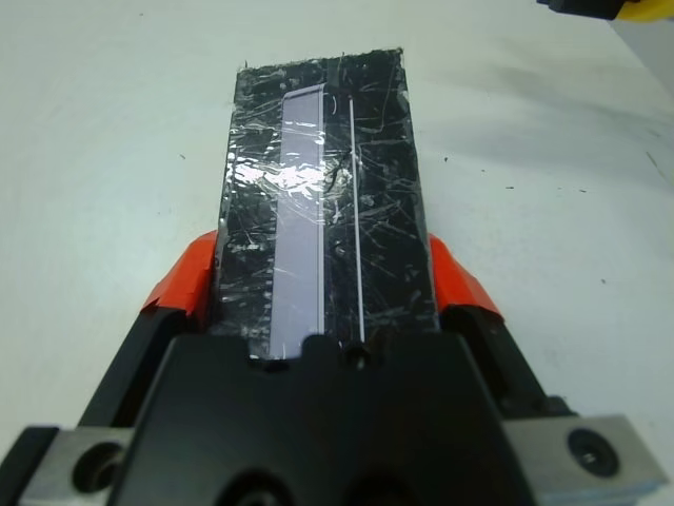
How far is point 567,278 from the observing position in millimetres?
123

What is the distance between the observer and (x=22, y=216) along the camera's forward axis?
0.499 feet

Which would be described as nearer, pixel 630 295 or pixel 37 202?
pixel 630 295

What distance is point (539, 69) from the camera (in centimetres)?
20.8

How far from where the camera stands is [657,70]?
22.1 cm

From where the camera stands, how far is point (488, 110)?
0.18m

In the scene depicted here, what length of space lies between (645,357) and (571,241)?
0.164 feet

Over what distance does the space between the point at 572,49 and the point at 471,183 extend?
18.6 cm

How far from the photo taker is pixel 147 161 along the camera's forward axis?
0.555 ft

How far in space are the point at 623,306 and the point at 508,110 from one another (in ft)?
0.40

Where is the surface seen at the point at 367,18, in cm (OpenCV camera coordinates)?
(3.8, -18.8, 24.1)

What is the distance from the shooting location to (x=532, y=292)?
120mm

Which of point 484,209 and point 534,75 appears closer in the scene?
point 484,209

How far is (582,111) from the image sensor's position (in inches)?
7.20

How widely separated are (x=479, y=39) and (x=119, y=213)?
262mm

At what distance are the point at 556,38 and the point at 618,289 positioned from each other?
0.22 m

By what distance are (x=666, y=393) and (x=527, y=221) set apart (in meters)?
0.08

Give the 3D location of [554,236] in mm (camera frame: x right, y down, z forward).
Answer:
(101, -12, 134)

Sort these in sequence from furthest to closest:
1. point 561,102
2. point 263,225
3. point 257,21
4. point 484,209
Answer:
point 257,21, point 561,102, point 484,209, point 263,225

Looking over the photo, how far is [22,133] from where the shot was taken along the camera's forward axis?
179 millimetres

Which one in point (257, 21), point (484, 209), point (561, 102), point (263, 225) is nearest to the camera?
point (263, 225)

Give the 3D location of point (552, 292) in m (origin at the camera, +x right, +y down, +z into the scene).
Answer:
(0.090, 0.010, 0.120)
